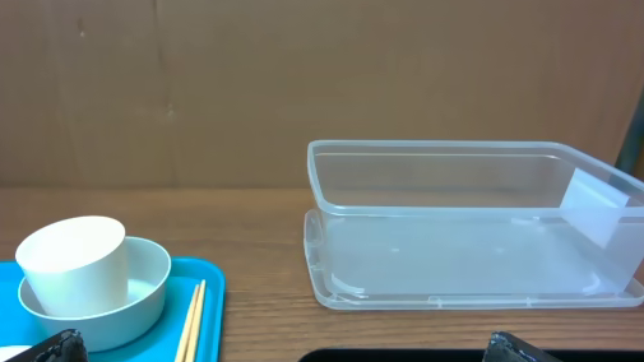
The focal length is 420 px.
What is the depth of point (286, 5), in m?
0.529
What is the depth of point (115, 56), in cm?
55.5
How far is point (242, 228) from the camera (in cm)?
52.6
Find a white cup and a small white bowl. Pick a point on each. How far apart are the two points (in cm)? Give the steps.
White cup: pixel (70, 255), depth ≈ 31.3 cm
Small white bowl: pixel (110, 329), depth ≈ 32.0 cm
Difference across the image ≈ 6.4 cm
Depth difference = 32.0 - 31.3 = 0.7 cm
Straight-line distance = sqrt(difference across the image^2 + depth difference^2) = sqrt(6.4^2 + 0.7^2) = 6.4 cm
